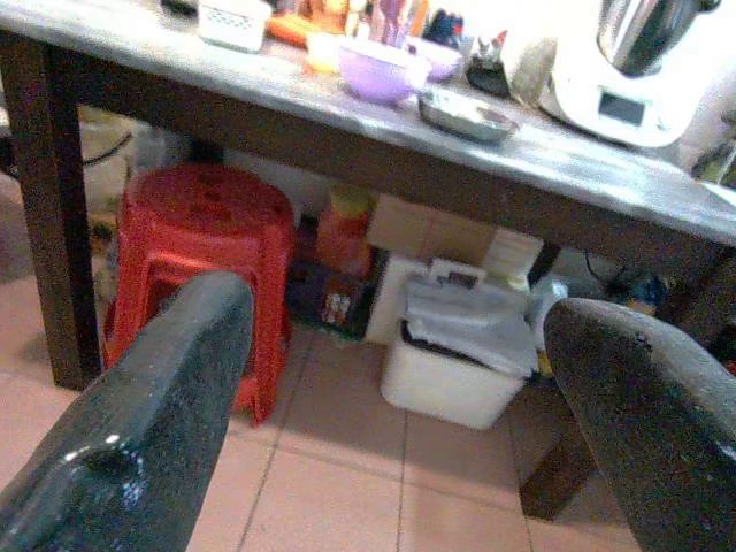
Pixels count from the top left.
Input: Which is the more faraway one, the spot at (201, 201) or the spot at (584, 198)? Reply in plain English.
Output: That's the spot at (201, 201).
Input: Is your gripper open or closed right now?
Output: Your gripper is open, with its two fingers spread well apart.
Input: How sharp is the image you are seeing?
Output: Rather blurry and grainy.
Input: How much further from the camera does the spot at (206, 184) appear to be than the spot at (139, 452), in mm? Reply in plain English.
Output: Roughly 841 mm farther from the camera.
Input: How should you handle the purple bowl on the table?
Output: Grip the rim gently and keep it level.
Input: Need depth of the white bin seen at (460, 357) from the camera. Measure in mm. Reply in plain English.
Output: Its depth is about 1030 mm.
